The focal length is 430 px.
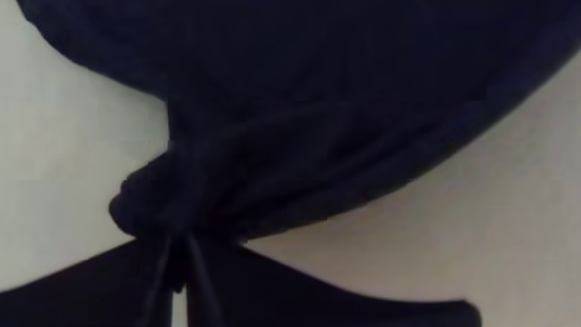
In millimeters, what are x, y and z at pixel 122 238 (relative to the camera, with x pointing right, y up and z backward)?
(-73, -34, -179)

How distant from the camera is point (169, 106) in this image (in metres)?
0.184

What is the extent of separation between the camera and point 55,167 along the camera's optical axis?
17.8cm

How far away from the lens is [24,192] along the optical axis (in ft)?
0.577

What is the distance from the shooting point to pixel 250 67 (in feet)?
0.626

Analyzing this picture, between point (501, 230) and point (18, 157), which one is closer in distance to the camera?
point (18, 157)

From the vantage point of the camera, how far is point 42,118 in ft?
0.590

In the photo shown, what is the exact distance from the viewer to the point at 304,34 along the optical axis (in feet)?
0.635

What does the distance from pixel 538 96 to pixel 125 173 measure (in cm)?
21.7

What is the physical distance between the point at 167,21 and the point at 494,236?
19.2 centimetres

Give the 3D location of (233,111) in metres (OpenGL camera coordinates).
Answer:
(-0.025, 0.023, -0.187)

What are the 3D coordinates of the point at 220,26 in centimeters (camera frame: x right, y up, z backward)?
(-3.1, 6.3, -19.0)

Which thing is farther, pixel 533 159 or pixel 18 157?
pixel 533 159

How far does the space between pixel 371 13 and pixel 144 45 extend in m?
0.110

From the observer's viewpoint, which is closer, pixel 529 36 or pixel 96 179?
pixel 96 179

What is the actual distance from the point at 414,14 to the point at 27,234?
8.55 inches

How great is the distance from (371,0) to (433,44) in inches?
1.47

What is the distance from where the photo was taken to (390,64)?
7.74 inches

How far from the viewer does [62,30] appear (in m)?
0.180

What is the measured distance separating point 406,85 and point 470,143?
0.044 meters

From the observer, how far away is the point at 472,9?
203 mm
